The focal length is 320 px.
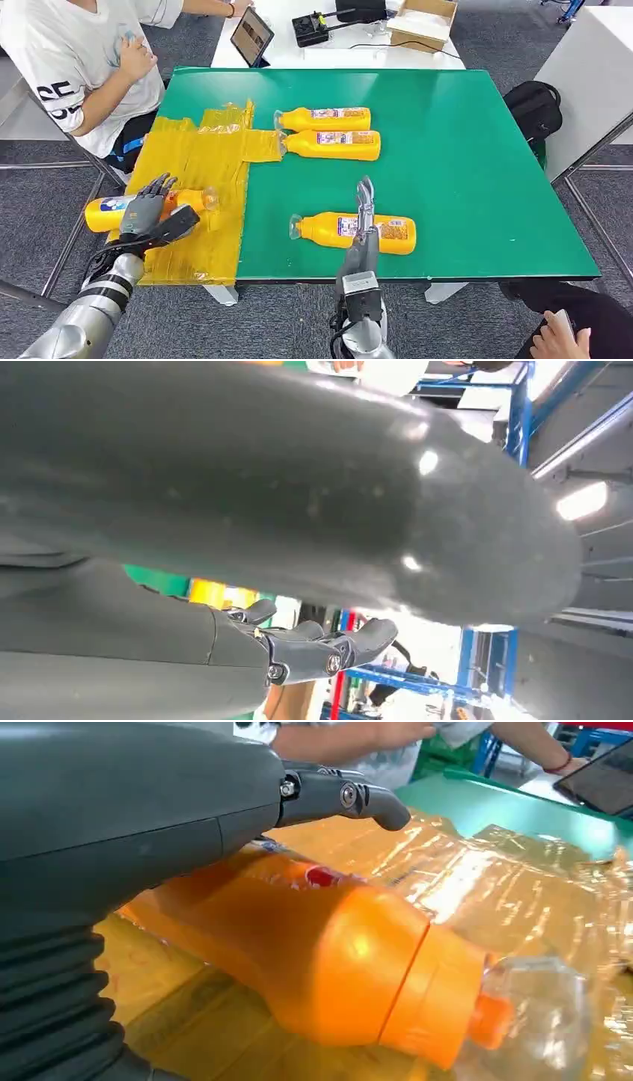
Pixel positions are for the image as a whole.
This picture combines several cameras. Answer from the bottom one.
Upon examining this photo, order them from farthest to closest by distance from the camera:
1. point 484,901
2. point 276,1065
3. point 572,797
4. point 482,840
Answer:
1. point 572,797
2. point 482,840
3. point 484,901
4. point 276,1065

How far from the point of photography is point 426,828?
13.66 inches

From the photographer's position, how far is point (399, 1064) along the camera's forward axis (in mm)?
148

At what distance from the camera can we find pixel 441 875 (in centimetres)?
27.7

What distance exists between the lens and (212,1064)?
5.54 inches

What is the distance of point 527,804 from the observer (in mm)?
482

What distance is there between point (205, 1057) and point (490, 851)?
314 millimetres

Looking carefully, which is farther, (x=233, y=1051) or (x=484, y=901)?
(x=484, y=901)

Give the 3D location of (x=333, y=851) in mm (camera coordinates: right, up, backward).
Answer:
(11, 47, -287)

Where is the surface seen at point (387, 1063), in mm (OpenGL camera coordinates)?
(31, -74, -148)

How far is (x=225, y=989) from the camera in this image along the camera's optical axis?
0.171 meters

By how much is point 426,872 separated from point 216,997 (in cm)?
19.8

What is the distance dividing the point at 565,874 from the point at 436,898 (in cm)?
15.3

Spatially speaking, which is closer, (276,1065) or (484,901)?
(276,1065)

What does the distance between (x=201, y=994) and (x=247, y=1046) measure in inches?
1.52

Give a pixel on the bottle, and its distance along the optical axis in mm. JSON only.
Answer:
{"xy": [336, 969], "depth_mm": 105}

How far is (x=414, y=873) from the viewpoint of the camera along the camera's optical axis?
0.894 ft

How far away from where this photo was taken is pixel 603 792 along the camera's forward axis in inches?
20.80
